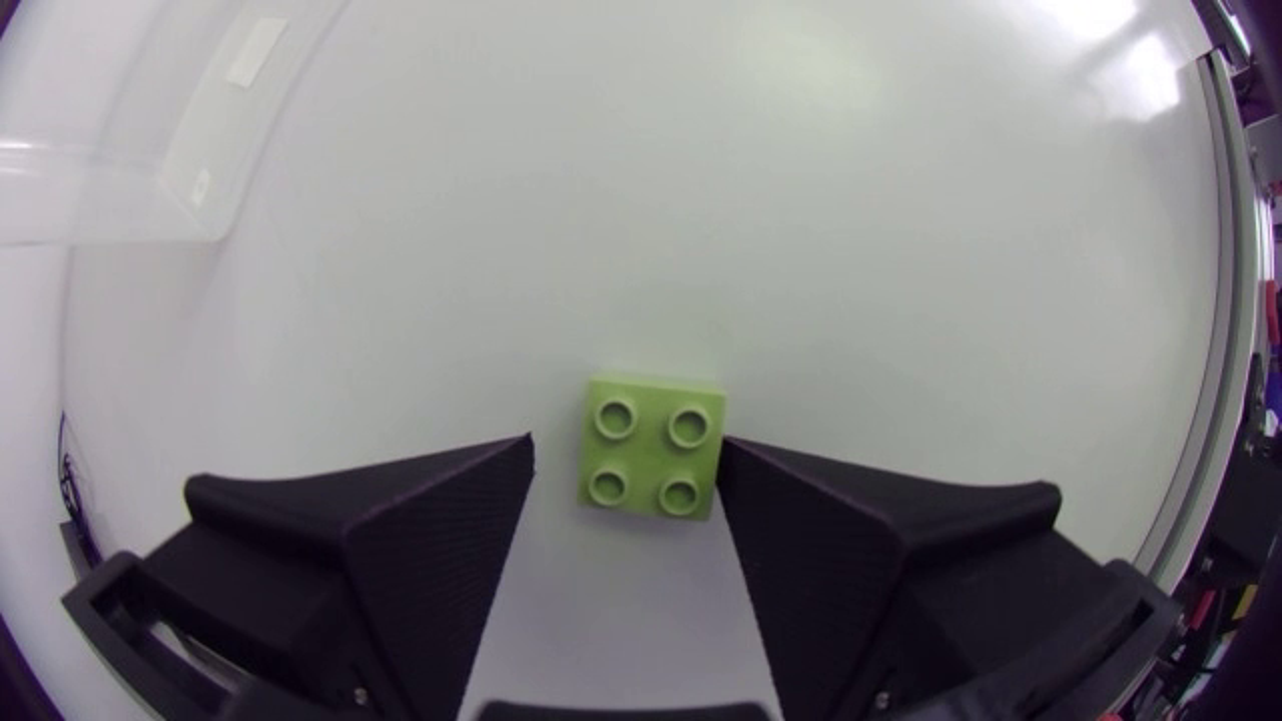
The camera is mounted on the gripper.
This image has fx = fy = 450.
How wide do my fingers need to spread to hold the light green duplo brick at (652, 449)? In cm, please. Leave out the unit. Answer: 3.1
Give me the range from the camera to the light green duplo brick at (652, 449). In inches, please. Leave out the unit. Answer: 4.0
